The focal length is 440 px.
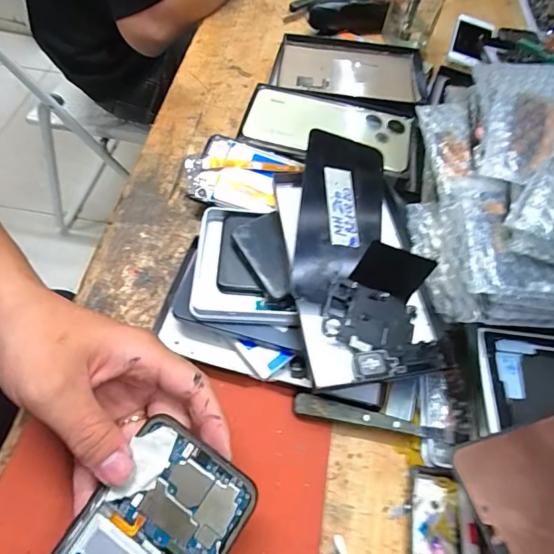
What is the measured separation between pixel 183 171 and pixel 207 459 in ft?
0.879

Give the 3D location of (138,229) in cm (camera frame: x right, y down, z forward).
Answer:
(-12.5, -4.8, 39.8)

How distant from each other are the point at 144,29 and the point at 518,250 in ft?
1.610

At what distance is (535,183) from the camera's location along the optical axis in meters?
0.256

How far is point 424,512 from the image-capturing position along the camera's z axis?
312 millimetres

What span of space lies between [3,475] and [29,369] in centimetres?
10.7

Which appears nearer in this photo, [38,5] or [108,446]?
[108,446]

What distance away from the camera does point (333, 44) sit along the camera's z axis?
1.650ft

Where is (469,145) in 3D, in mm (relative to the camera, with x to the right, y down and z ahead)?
(147, -103, 317)

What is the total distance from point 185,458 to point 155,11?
1.637 ft

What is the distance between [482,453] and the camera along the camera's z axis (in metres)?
0.244

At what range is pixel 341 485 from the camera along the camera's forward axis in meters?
0.320

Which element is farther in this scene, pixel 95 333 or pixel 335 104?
pixel 335 104

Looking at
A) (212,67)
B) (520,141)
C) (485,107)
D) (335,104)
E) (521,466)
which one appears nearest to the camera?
(521,466)

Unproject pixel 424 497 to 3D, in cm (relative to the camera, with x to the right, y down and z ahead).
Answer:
(10.0, 14.3, 31.5)

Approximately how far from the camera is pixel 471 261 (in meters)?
0.257

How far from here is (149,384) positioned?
0.913 ft

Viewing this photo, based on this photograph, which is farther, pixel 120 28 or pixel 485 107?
pixel 120 28

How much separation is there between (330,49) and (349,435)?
427 millimetres

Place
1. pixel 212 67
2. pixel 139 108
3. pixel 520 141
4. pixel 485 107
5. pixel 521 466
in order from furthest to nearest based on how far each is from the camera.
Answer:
pixel 139 108
pixel 212 67
pixel 485 107
pixel 520 141
pixel 521 466

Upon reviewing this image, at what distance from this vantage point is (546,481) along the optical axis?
242mm

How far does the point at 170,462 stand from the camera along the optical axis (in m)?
0.266

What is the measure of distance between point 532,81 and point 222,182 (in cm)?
26.5
